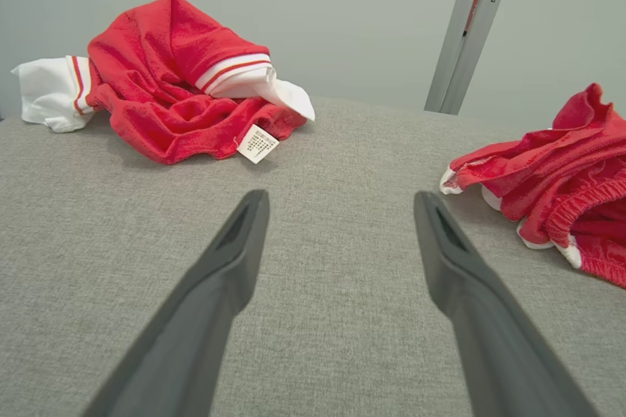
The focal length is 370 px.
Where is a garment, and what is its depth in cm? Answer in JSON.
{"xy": [185, 84], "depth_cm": 33.8}
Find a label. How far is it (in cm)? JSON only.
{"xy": [258, 143], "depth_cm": 28.5}
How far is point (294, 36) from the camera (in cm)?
69.9
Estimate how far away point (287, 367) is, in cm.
17.5
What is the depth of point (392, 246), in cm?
24.1
